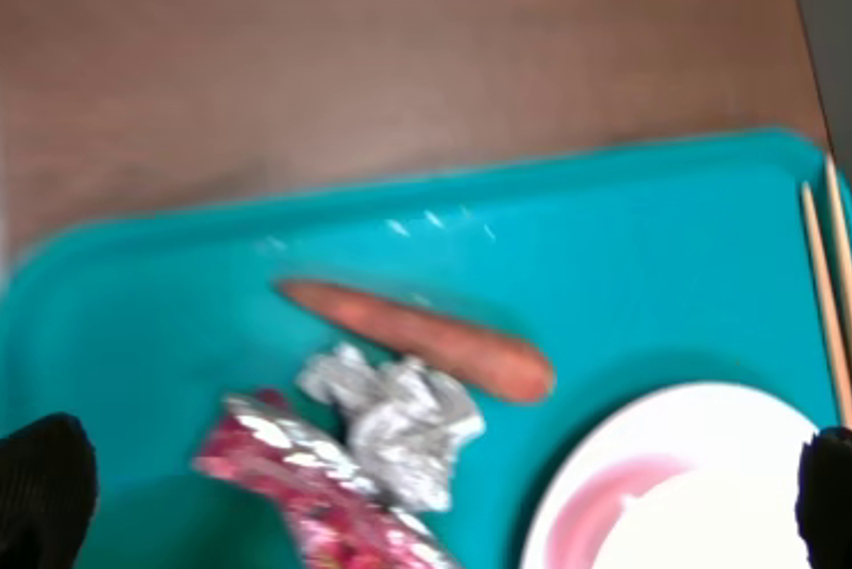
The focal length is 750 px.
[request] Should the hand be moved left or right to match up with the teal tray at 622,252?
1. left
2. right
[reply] 2
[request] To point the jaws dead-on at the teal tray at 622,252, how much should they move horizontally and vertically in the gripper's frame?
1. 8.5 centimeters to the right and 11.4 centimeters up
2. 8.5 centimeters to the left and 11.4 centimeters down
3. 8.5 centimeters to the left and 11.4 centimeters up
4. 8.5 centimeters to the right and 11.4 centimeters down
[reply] 4
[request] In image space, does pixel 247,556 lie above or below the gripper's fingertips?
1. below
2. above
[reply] 1
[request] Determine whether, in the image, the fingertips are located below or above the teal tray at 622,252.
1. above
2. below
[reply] 2
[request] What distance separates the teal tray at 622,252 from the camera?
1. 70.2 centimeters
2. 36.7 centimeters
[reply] 2
